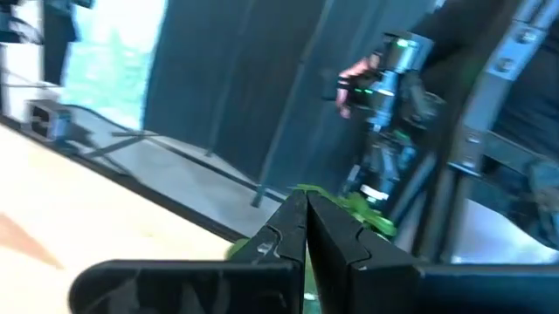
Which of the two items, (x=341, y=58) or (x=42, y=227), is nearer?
(x=42, y=227)

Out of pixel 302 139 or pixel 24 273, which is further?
pixel 302 139

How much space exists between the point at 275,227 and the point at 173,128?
134.1 cm

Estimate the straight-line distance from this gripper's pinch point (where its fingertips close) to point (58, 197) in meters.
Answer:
0.33

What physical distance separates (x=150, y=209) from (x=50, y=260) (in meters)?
0.11

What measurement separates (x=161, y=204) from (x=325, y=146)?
2.725ft

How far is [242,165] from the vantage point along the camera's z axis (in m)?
1.26

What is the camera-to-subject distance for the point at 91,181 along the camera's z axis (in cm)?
34.9

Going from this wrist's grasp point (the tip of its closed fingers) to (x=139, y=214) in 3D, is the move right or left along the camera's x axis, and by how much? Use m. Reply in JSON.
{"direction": "left", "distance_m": 0.178}

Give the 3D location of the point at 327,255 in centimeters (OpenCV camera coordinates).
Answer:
(1.2, 2.5, 7.5)

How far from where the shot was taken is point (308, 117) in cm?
111.2

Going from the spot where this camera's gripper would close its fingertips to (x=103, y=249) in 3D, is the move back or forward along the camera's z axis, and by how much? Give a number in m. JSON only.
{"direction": "forward", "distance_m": 0.165}

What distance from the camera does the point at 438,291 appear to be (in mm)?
36

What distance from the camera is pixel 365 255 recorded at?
0.06m

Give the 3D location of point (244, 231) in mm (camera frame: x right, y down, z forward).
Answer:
(-48, 95, 373)

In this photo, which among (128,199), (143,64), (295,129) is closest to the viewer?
(128,199)

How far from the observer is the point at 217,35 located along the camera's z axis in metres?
1.15

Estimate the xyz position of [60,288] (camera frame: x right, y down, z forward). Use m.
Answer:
(-0.181, 0.106, 0.229)

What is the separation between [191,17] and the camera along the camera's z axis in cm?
115.2

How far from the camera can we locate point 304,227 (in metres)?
0.08

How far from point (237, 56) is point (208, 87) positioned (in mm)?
187

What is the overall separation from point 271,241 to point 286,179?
113.8 cm

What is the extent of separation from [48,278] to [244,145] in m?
1.01

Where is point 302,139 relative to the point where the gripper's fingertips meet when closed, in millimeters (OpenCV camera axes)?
(76, -101, 1032)

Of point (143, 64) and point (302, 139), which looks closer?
point (302, 139)

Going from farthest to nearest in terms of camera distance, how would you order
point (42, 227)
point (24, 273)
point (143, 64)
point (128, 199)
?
point (143, 64) → point (128, 199) → point (42, 227) → point (24, 273)

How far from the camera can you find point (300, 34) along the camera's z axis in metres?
1.05
